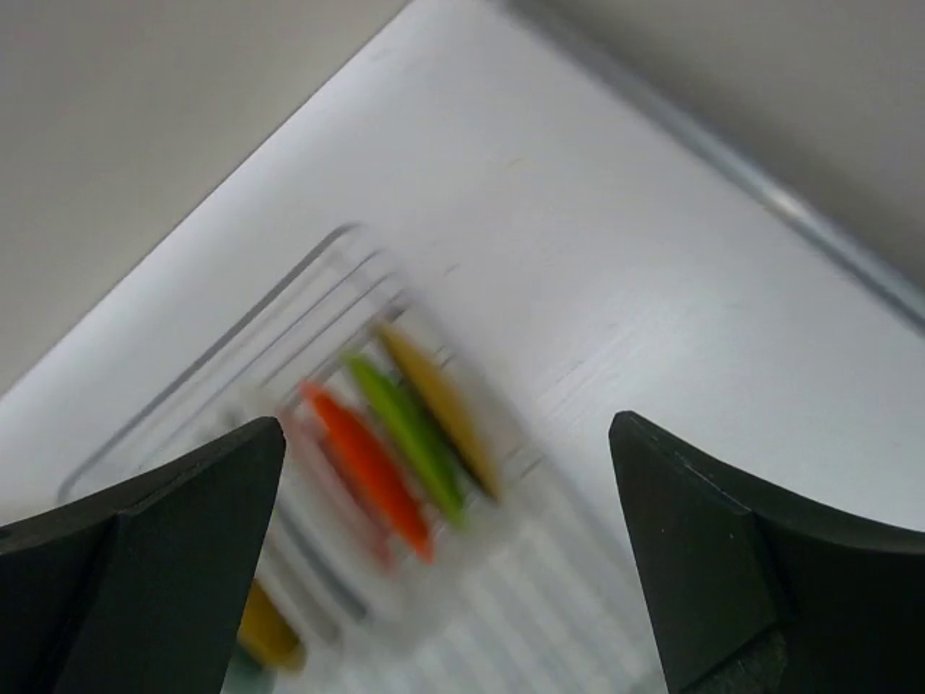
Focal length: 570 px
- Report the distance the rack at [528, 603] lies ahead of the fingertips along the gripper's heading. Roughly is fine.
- 0.04 m
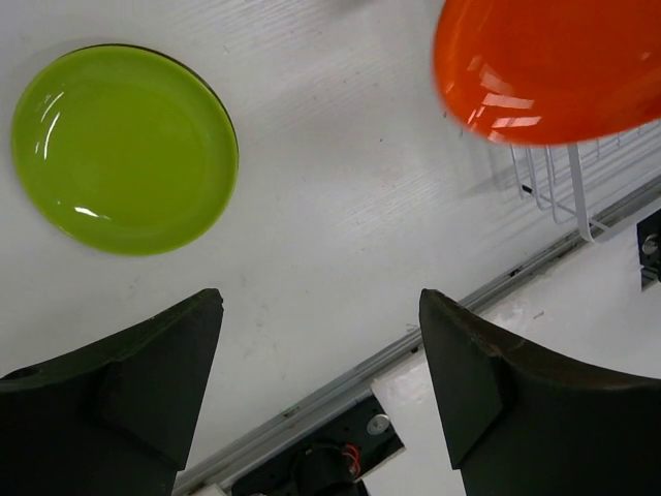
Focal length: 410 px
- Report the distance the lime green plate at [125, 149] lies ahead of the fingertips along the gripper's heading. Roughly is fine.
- 0.17 m
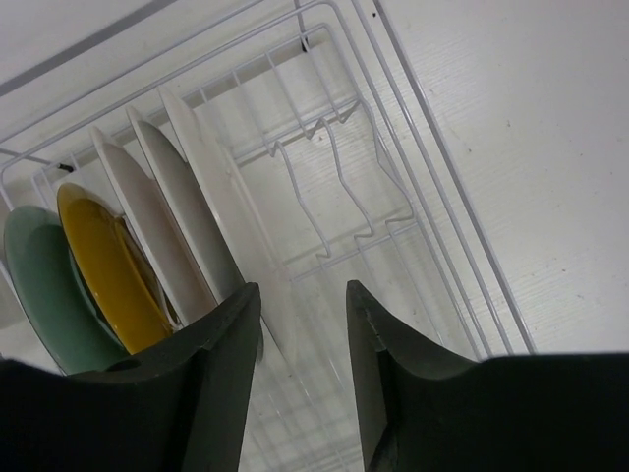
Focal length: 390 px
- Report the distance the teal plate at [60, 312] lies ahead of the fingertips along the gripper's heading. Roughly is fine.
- 0.02 m
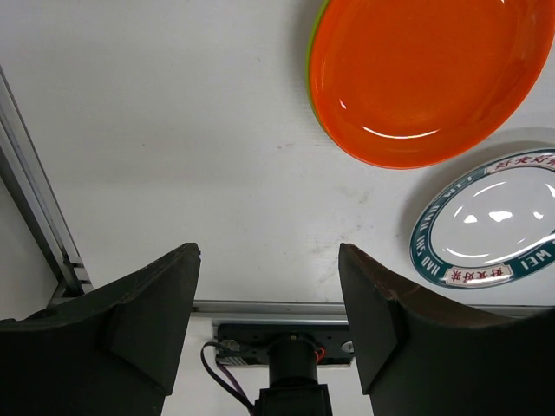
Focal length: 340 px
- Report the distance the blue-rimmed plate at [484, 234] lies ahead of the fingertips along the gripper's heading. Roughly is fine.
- 0.12 m
